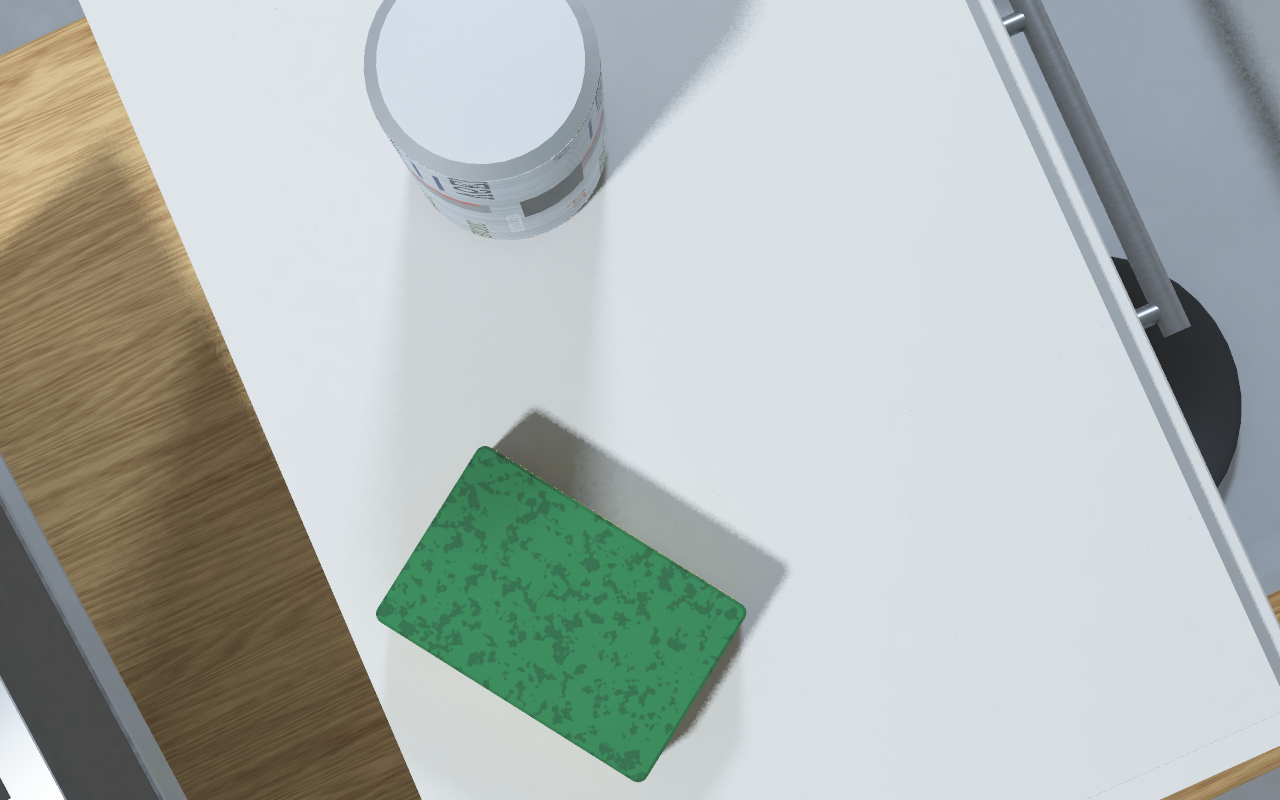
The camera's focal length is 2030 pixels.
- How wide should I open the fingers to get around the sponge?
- 6.5cm
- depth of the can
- 56.2cm
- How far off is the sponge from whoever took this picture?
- 63.7cm
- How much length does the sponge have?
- 9.9cm
